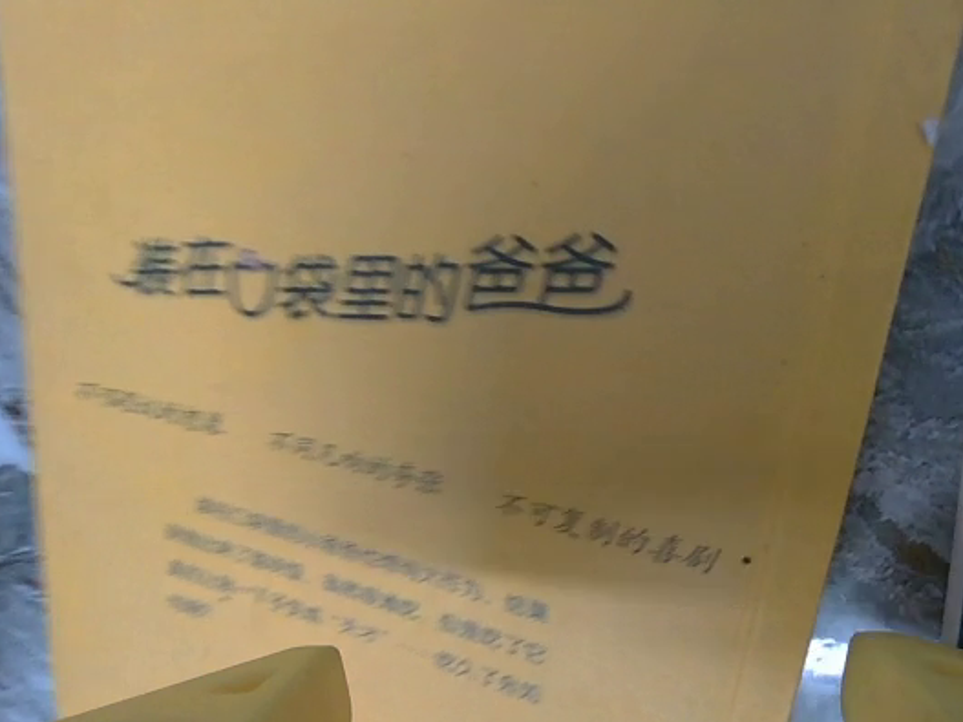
the orange book side-to-side offset relative to the gripper ... left: 2cm
Gripper-view vertical move to the orange book ... up
the orange book forward separation from the jaw tips along the approach axis ... 3cm
